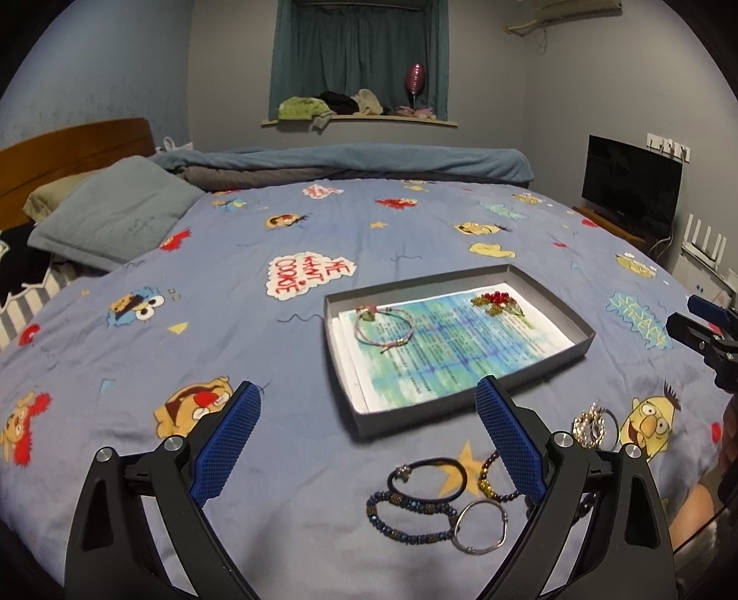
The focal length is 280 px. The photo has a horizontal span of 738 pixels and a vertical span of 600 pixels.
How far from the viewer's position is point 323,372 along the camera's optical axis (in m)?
0.29

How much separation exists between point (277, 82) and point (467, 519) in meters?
2.55

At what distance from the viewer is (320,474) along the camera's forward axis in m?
0.19

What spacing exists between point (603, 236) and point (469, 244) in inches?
21.93

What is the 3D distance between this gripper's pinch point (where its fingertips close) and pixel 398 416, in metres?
0.10

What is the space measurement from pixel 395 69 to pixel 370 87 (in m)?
0.35

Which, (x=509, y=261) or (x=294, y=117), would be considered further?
(x=294, y=117)

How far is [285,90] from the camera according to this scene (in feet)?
5.89

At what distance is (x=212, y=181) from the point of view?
1.00 m

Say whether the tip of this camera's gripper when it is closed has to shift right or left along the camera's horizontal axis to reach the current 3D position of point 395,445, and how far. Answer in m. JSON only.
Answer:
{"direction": "right", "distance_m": 0.022}

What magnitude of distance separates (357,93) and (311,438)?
2.93 m

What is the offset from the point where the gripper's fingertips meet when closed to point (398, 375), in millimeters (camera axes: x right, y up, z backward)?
(30, -38, -151)

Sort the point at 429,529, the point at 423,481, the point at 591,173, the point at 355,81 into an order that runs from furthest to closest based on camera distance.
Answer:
the point at 355,81 > the point at 591,173 > the point at 423,481 > the point at 429,529

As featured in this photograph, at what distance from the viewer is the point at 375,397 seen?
0.26 metres

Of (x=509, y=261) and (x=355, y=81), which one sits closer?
(x=509, y=261)

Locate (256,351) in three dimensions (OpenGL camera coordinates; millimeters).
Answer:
(-132, -55, -311)

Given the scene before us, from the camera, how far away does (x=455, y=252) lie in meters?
0.53

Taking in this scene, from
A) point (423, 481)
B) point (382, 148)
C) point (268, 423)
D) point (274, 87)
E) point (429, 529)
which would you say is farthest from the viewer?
point (274, 87)

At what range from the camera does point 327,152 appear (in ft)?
3.57

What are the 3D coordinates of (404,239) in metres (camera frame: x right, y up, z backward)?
(0.074, 0.136, -0.583)

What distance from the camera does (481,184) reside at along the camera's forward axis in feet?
3.76

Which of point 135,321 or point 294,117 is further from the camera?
point 294,117

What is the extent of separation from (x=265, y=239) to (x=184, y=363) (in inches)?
14.72

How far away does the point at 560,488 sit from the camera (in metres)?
0.05

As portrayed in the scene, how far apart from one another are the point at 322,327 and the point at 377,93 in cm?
285.4

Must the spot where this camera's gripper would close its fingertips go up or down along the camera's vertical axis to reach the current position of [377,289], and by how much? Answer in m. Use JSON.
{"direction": "up", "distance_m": 0.054}

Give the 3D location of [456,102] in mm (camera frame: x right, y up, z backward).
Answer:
(745, 1723, -1889)
